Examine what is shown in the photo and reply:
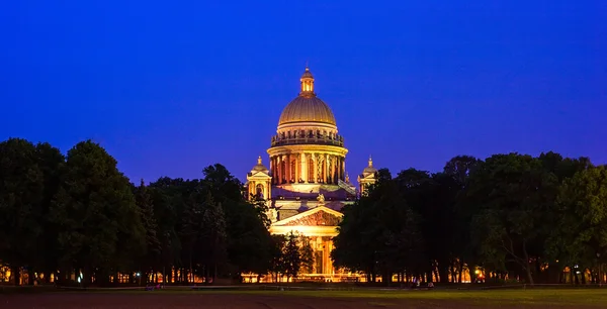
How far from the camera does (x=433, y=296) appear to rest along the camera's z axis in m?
58.8

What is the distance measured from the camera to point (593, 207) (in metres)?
76.8

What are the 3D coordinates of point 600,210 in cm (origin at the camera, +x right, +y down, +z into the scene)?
(2279, 431, 7675)

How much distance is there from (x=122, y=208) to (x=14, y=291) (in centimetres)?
1519

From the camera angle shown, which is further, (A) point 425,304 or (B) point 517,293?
(B) point 517,293

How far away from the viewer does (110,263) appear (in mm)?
76250

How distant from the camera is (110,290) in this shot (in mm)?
71500

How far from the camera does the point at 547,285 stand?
79.6 m

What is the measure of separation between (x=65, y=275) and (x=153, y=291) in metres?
11.1

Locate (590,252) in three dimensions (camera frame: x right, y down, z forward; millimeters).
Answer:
(22352, 7687, 77938)

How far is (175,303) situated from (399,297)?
1573 cm

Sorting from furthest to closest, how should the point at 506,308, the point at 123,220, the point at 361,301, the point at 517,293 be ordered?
the point at 123,220
the point at 517,293
the point at 361,301
the point at 506,308

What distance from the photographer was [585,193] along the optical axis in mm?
77938

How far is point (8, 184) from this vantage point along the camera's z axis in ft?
246

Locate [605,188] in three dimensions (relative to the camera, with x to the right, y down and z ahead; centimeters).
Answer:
(2376, 267, 7869)

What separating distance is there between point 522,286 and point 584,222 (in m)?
7.05

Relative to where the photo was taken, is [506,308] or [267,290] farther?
[267,290]

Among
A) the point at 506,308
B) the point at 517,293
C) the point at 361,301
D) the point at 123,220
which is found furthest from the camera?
the point at 123,220

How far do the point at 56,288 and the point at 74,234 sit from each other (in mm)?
4773

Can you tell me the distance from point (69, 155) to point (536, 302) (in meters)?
43.9

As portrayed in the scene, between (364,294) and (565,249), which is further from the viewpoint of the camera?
(565,249)

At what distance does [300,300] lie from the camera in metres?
52.8

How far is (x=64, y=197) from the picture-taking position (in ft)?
246
